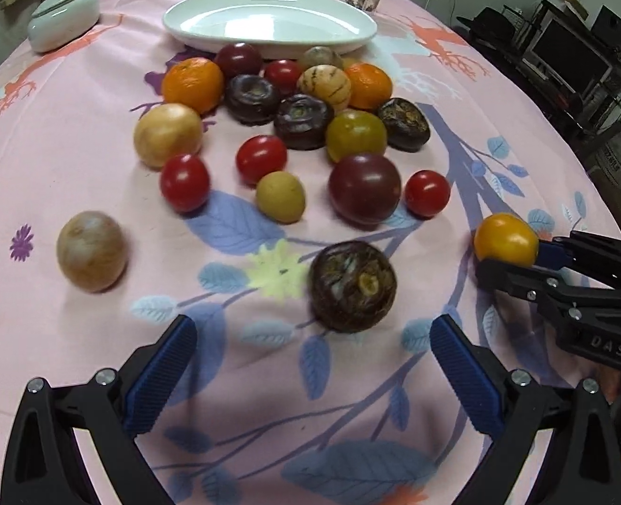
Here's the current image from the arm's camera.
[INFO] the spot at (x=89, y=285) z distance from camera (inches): 4.2
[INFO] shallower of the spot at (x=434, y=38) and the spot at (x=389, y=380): spot at (x=389, y=380)
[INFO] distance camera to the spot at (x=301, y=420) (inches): 4.3
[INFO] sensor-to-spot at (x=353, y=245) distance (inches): 5.2
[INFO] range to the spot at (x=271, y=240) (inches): 5.9
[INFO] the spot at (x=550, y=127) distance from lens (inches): 11.6
